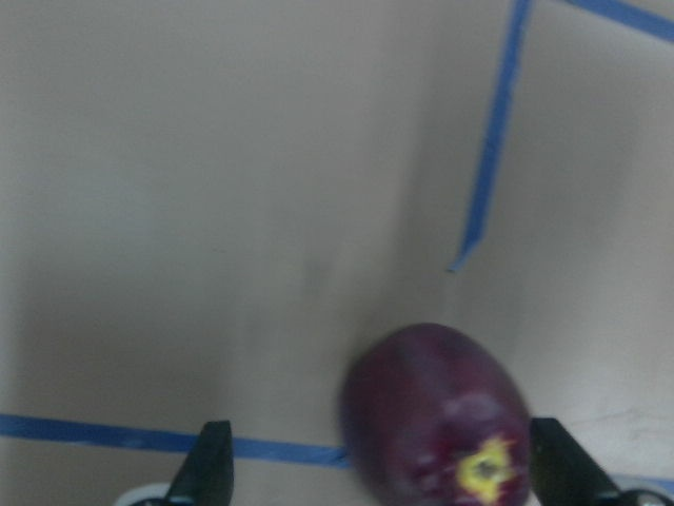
- range to pixel (x=557, y=109): 226mm
- pixel (x=100, y=81) z distance from camera: 187mm
- farther item, pixel (x=249, y=488) vs pixel (x=65, y=76): Pixel (x=249, y=488)
- camera range to pixel (x=554, y=298): 237mm
